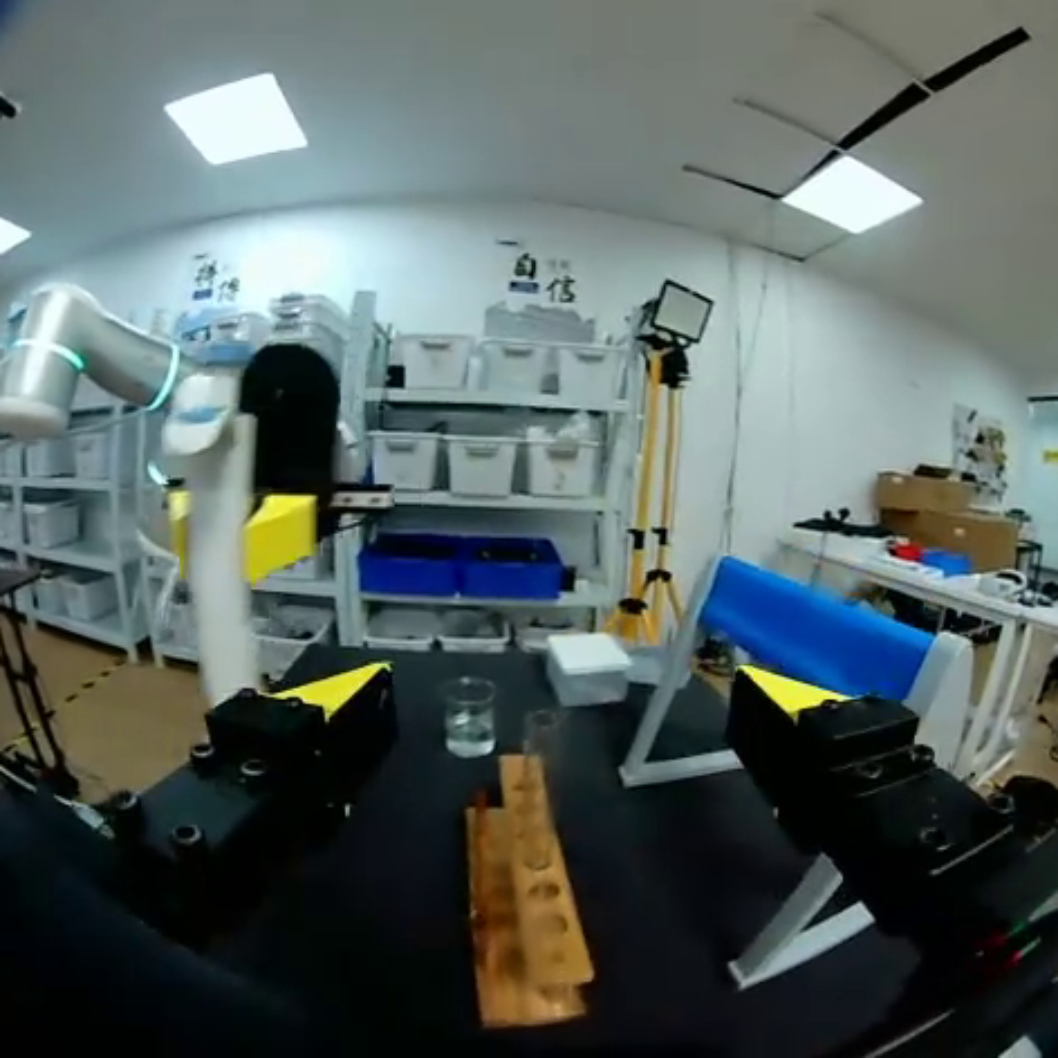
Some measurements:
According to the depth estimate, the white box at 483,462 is 1.8 m from the camera.
